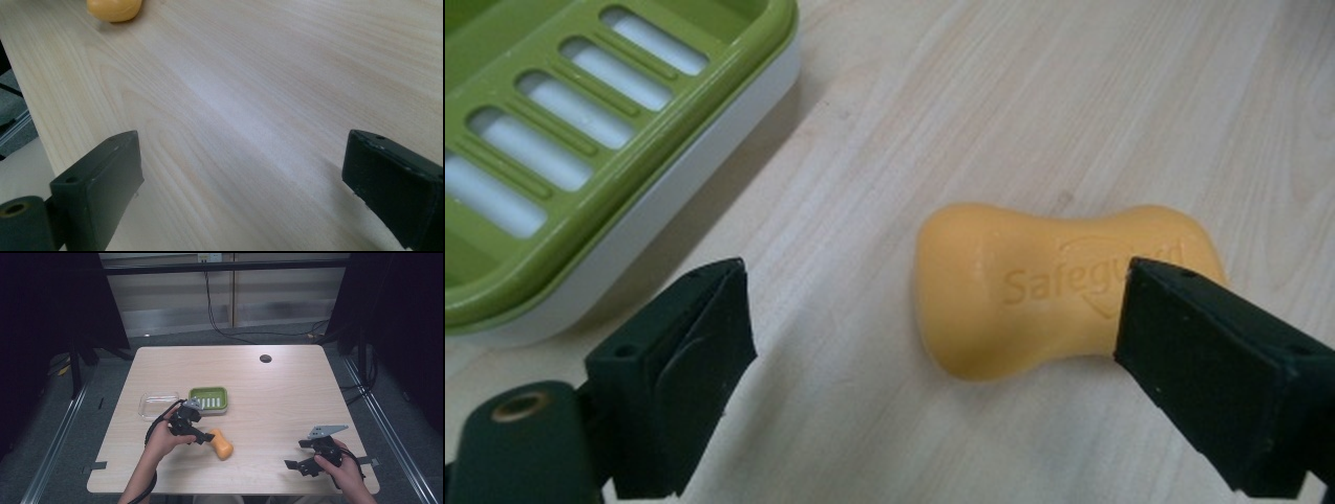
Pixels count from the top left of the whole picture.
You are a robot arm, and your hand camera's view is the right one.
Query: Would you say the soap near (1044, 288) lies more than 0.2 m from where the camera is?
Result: No.
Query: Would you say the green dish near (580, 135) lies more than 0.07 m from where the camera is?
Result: Yes.
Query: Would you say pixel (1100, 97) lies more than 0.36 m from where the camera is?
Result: No.
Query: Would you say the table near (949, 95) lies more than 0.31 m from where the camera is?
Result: No.
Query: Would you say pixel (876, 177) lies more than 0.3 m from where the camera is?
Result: No.
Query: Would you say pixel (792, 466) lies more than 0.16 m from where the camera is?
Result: No.
